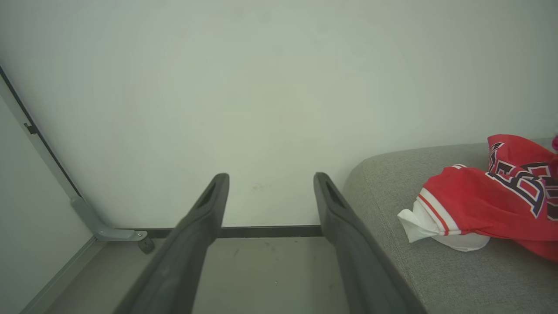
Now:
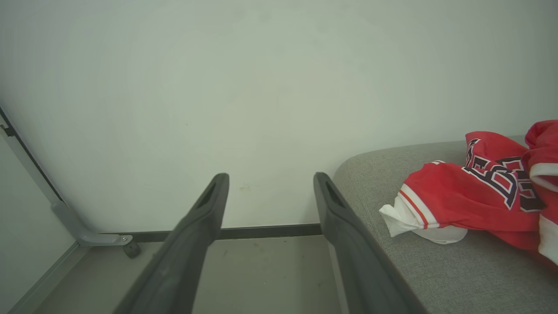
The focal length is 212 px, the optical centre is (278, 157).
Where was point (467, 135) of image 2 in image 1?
[489, 138]
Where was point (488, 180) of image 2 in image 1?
[513, 186]
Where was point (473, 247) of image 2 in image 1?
[495, 256]
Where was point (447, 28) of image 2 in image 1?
[469, 27]
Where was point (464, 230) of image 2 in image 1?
[486, 238]
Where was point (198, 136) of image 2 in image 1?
[212, 136]
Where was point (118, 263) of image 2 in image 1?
[133, 258]
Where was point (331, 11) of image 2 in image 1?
[347, 11]
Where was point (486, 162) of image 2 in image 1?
[511, 167]
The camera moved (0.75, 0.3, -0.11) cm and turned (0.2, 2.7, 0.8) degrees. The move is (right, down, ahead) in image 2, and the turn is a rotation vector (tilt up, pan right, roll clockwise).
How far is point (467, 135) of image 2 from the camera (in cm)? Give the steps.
Same point in image 1: (489, 138)
Lens distortion: too large to triangulate
Depth by eye ~ 33.2 cm
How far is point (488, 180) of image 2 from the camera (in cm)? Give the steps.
Same point in image 1: (513, 186)
Lens distortion: too large to triangulate
Depth by eye ~ 20.9 cm
